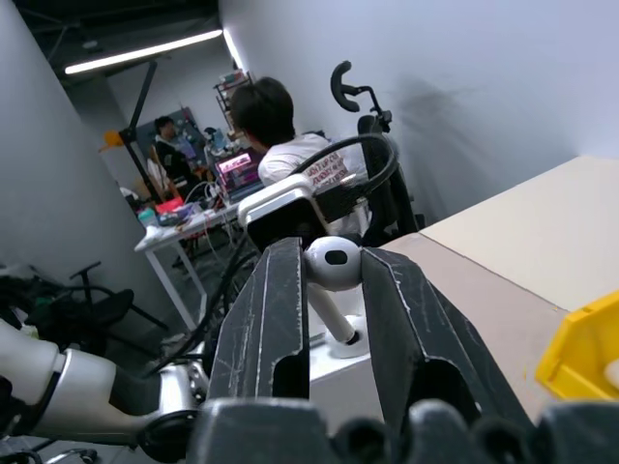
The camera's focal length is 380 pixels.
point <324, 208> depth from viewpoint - 8 in
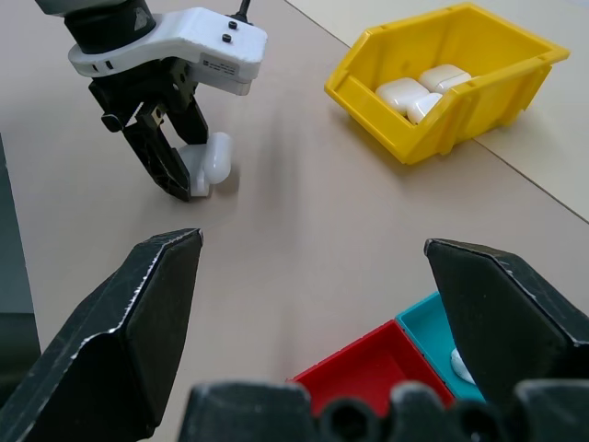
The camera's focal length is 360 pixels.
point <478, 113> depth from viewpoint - 12 in
